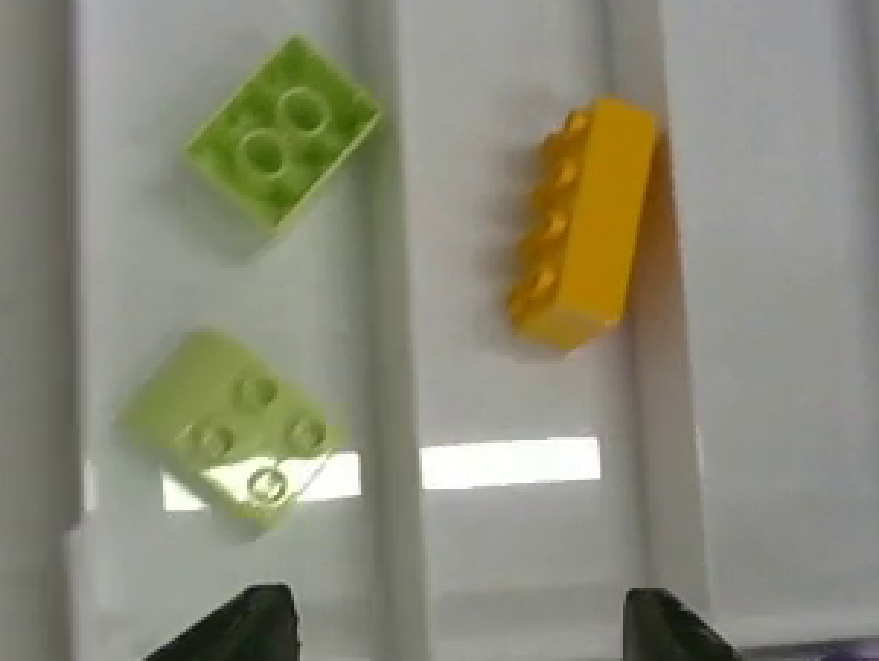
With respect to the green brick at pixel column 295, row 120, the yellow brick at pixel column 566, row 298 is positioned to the right in the frame.
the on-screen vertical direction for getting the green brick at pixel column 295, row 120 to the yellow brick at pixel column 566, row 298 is down
